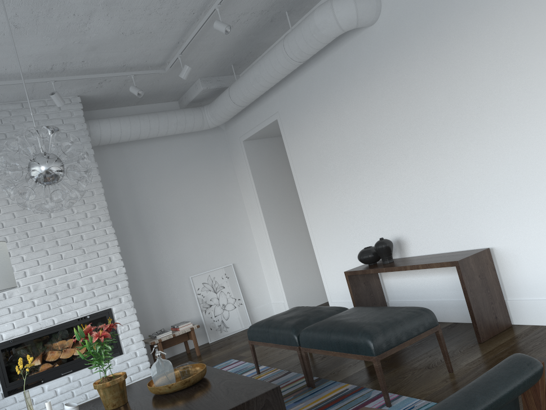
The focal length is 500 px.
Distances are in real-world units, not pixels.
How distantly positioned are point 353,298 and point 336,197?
1.13 m

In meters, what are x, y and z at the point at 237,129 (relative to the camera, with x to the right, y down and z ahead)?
(-0.48, -1.03, 6.82)

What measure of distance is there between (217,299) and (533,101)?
4485 millimetres

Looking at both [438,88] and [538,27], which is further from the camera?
[438,88]

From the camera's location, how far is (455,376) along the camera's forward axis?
3161 millimetres

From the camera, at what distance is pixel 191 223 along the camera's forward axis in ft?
21.8

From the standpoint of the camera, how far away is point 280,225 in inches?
270

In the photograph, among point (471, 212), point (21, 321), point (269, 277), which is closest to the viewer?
point (471, 212)

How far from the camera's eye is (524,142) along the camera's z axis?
3486 mm

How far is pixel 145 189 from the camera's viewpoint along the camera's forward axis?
6409mm

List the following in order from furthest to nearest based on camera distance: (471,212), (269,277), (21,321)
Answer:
(269,277) → (21,321) → (471,212)

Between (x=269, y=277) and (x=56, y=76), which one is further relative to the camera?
(x=269, y=277)

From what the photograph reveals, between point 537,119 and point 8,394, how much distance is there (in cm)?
514

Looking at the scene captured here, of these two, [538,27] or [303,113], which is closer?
[538,27]

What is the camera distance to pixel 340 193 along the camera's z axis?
527 cm

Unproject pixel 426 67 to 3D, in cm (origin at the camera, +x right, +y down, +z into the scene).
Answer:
(124, -110, 404)

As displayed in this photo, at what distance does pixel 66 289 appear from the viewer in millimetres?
5194

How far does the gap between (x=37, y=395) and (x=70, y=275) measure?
3.92 ft

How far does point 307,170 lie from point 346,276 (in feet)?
4.66

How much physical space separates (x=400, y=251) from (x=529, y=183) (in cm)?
146

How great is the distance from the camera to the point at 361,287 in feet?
15.9

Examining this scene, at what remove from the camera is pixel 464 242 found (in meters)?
4.09

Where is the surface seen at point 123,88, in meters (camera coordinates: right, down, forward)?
(-1.73, -1.35, 5.80)
